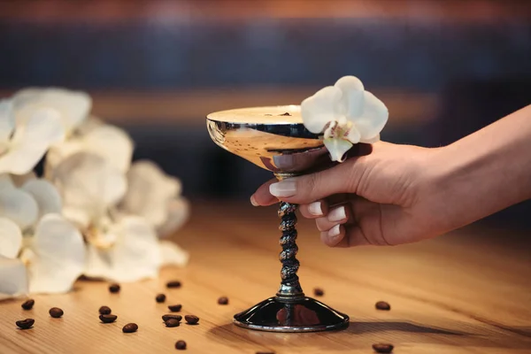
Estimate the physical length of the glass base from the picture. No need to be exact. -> I'd say 8cm.
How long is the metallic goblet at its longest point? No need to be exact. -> Approximately 16cm.
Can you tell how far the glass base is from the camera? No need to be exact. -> I'd say 94cm.
